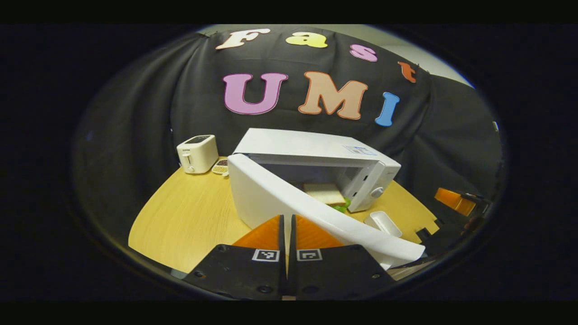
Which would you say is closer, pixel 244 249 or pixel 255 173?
pixel 244 249

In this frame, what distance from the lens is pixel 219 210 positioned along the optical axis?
1.306ft

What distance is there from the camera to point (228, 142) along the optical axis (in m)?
0.714

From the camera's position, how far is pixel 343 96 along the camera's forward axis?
1.952ft

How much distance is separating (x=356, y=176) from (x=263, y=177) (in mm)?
280

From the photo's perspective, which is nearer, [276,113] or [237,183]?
[237,183]

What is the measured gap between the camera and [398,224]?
0.377 meters

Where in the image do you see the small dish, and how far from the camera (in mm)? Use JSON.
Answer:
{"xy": [220, 168], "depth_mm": 624}

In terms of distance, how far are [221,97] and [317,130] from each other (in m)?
0.521

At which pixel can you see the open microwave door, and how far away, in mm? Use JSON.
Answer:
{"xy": [316, 207], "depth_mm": 154}

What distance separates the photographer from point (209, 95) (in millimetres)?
573

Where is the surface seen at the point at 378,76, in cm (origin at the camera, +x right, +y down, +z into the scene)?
(50.3, -56.9, 54.7)

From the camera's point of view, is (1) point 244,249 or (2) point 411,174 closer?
(1) point 244,249

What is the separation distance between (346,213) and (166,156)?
3.023 feet

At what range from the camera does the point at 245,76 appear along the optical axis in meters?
0.540

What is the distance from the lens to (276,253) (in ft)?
0.231

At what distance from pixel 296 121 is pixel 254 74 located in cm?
33.8

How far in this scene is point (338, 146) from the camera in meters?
0.366

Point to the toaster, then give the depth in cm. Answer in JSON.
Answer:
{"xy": [197, 153], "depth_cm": 49.8}

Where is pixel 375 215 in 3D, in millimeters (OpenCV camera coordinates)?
(281, 190, 381)
